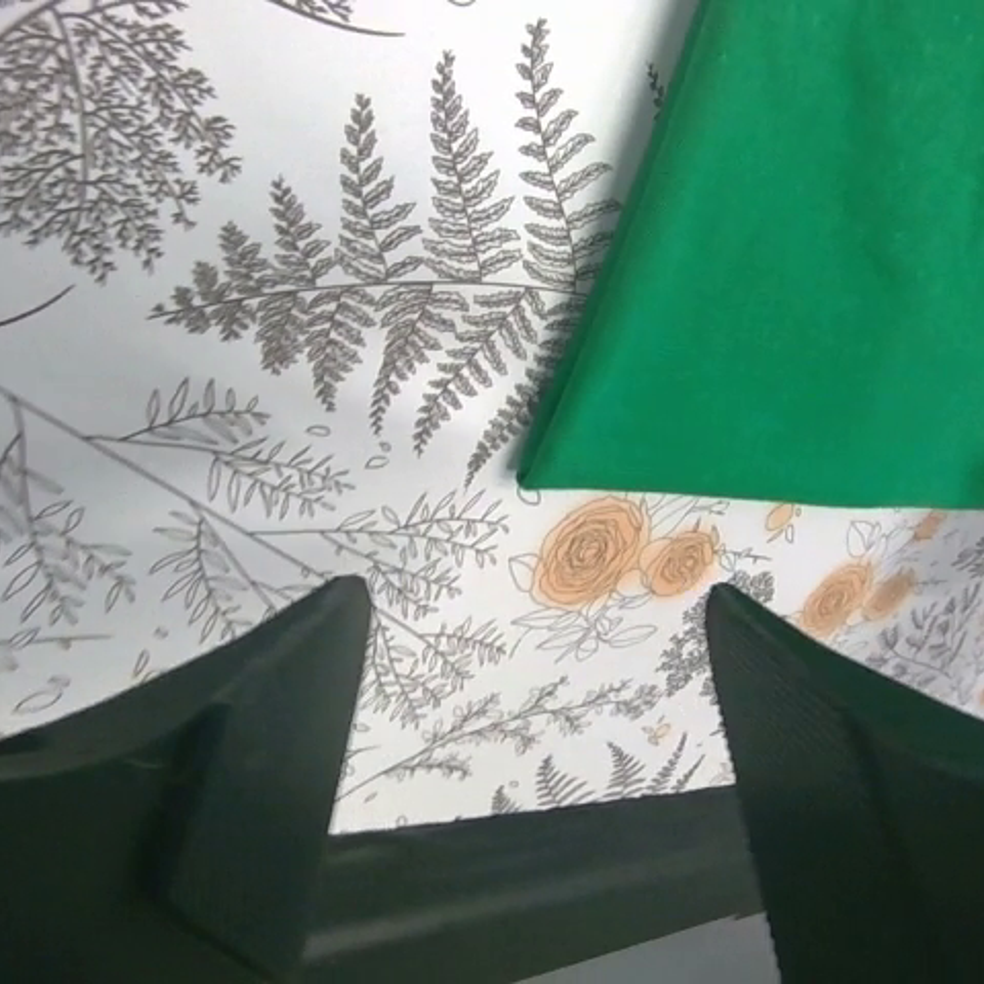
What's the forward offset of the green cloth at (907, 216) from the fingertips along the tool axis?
11.2cm
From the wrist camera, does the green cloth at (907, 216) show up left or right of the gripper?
Right
